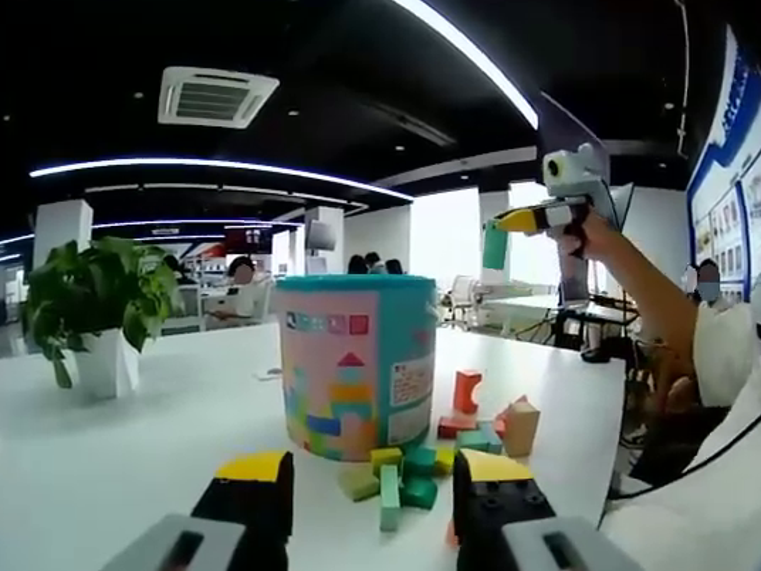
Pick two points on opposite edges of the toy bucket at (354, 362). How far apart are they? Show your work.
Physical size ≈ 16.9 cm
Edges: (283, 367), (432, 367)
Size in the image = 432 - 283 = 149 px
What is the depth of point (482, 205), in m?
4.787
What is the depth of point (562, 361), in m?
0.665
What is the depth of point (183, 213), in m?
5.554
